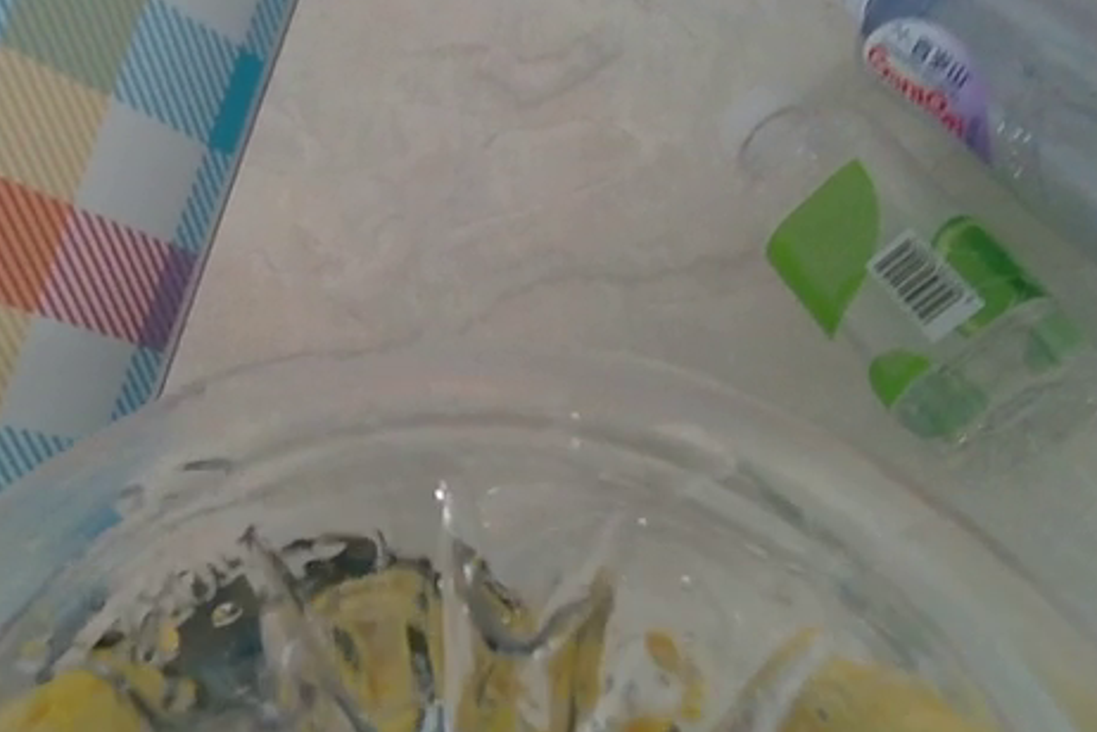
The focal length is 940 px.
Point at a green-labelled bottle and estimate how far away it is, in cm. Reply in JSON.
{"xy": [917, 298], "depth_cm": 27.3}
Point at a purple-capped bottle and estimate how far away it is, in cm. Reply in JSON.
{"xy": [953, 48], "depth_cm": 29.0}
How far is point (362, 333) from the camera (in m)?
0.540
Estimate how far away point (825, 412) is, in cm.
34.2
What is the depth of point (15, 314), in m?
0.690
